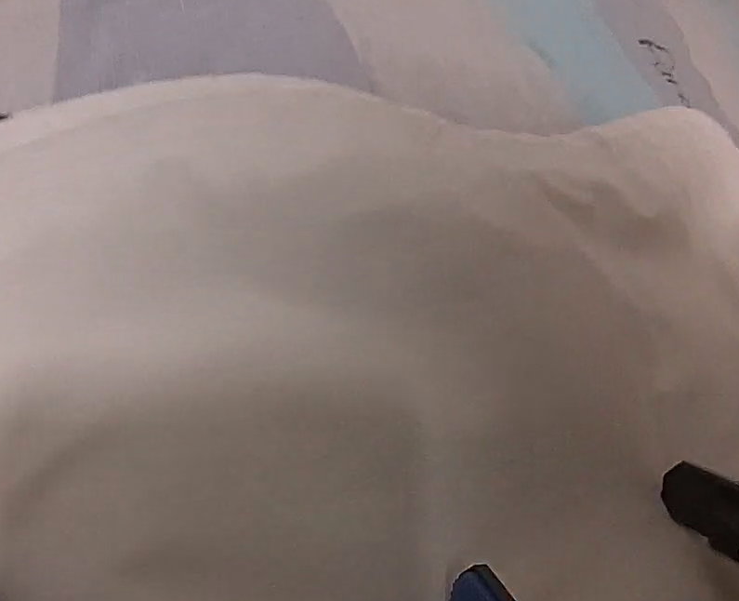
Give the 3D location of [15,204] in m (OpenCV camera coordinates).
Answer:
(-0.087, -0.029, 0.125)

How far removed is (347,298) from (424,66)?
186 mm

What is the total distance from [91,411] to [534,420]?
0.368ft

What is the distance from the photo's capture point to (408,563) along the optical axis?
0.392 feet

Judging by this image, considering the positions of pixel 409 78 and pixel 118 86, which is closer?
pixel 118 86

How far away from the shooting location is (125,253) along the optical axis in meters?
0.128

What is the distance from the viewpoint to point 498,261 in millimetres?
166

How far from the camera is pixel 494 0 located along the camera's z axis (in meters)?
0.350

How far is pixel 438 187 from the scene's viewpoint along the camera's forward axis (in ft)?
0.552

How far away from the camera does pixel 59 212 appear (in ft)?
0.416

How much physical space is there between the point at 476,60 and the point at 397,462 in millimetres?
251

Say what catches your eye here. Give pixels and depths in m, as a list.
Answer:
- large cream garment (185, 391): 0.119 m

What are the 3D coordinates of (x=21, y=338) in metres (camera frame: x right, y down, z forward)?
(-0.078, 0.006, 0.112)

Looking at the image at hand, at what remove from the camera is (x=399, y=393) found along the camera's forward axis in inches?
5.37

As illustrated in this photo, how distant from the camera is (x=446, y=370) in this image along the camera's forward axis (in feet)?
0.472

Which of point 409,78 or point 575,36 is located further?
point 575,36

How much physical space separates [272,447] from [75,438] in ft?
0.142

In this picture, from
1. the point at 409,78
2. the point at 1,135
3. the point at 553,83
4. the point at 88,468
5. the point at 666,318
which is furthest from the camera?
the point at 553,83
